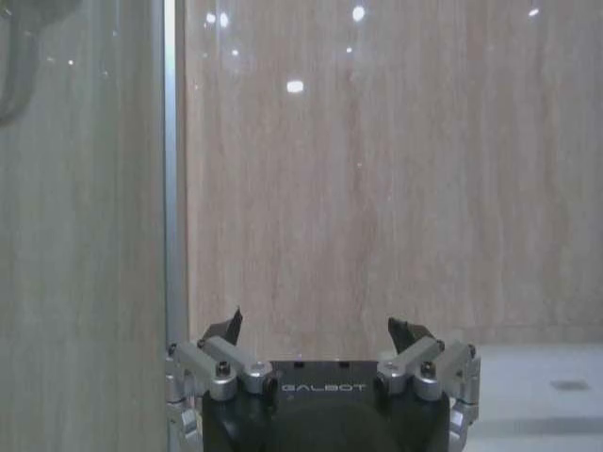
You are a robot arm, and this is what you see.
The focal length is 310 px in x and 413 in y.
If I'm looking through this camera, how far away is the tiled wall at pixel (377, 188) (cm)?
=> 56.3 cm
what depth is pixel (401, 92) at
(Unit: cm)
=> 57.8 cm
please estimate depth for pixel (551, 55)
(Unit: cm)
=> 57.7 cm
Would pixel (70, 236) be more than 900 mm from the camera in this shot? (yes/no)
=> no
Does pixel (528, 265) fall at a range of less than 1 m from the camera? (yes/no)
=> yes
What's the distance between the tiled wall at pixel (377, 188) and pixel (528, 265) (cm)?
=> 28.5 cm
